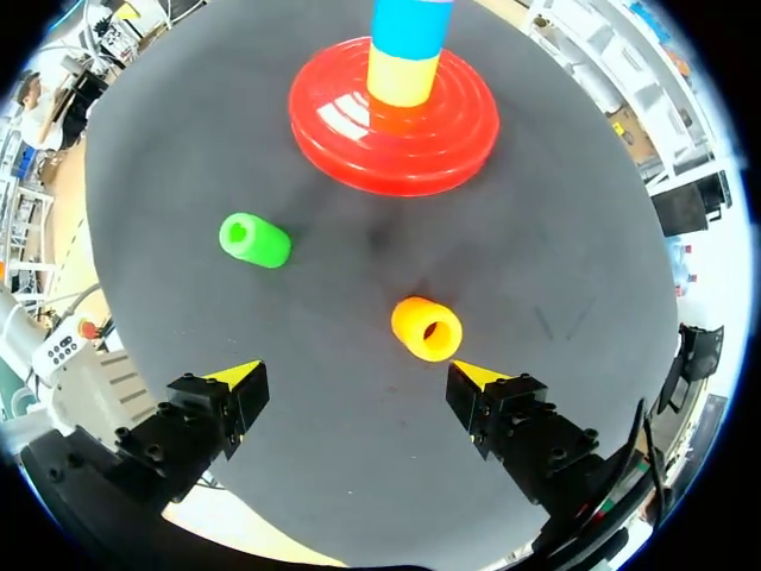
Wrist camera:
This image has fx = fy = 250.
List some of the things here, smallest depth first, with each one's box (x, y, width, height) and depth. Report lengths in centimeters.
1. yellow cylinder: [391, 296, 72, 66]; 11.3 cm
2. green cylinder: [219, 213, 72, 56]; 11.5 cm
3. yellow cylinder: [367, 44, 73, 63]; 12.3 cm
4. red round base: [289, 38, 210, 159]; 14.5 cm

